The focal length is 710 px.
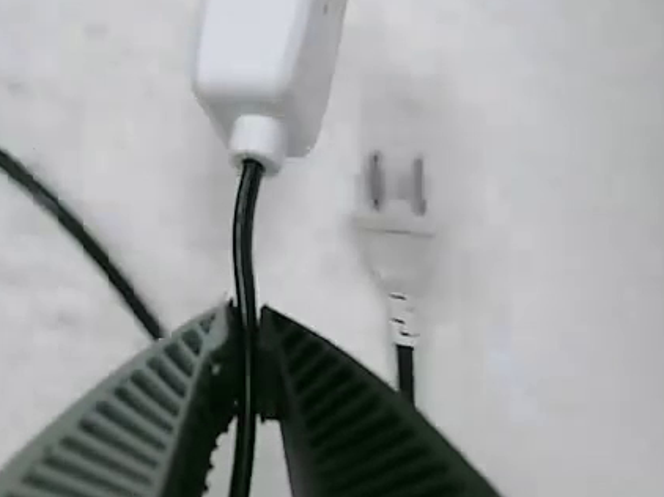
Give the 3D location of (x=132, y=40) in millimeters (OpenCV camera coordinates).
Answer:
(-59, -62, 206)

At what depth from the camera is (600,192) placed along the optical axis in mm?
192

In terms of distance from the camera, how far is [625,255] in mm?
195

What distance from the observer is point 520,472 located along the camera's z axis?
21.9cm

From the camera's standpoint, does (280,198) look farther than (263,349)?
Yes

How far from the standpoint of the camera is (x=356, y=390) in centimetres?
11.4

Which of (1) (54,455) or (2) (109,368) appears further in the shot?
(2) (109,368)

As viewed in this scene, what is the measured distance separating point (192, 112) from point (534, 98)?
0.315 ft

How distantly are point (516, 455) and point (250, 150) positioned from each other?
0.431ft

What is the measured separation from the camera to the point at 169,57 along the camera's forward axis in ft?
0.674

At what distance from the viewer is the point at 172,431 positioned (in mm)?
100

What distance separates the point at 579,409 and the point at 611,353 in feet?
0.062

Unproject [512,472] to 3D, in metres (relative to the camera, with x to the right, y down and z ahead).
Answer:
(0.052, 0.065, 0.219)

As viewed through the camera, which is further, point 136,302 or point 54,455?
point 136,302

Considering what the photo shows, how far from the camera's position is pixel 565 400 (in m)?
0.210

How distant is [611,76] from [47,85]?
0.533 feet

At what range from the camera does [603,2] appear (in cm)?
17.9

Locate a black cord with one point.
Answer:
[241,239]
